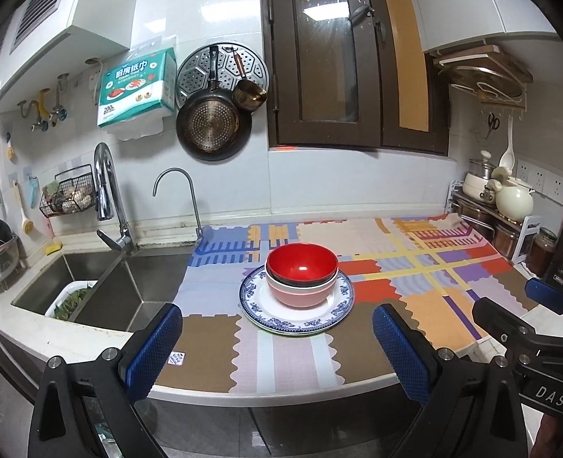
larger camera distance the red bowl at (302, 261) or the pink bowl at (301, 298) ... red bowl
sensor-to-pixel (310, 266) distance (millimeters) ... 424
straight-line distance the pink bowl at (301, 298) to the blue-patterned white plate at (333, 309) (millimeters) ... 68
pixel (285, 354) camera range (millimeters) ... 317
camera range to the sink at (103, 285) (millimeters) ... 507
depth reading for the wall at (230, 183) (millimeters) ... 703
